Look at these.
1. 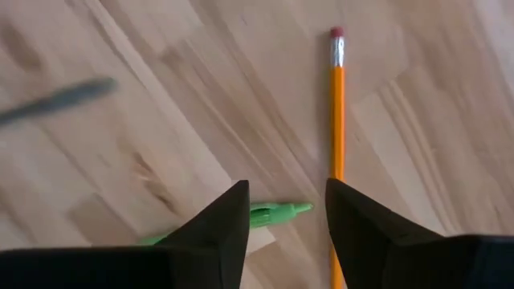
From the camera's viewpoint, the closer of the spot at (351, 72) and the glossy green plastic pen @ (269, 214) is the spot at (351, 72).
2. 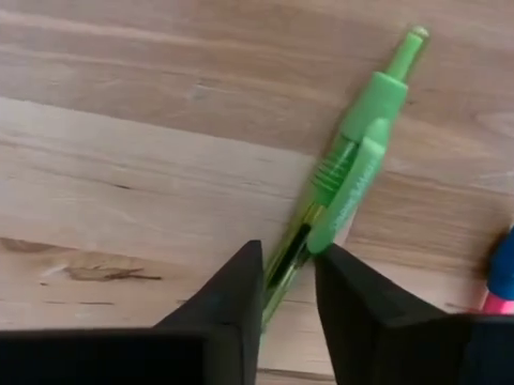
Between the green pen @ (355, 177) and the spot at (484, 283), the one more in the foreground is the green pen @ (355, 177).
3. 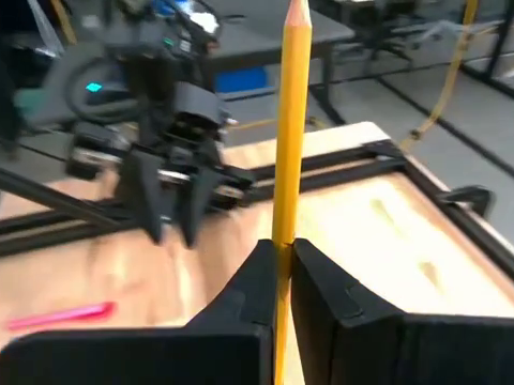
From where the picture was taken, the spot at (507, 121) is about 238 cm away.
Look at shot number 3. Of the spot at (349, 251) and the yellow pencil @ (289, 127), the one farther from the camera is the spot at (349, 251).
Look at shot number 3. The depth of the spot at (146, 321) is 42 cm.
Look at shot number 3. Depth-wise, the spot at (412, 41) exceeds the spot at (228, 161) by 271 cm.
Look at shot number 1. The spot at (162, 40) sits 16 cm from the camera.
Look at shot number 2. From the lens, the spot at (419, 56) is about 8 cm away.
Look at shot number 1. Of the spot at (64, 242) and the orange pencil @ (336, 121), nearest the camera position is the orange pencil @ (336, 121).
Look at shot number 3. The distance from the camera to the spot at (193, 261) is 49 cm.
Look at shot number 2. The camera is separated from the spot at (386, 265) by 11 cm.
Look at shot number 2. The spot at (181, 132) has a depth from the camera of 9 cm.
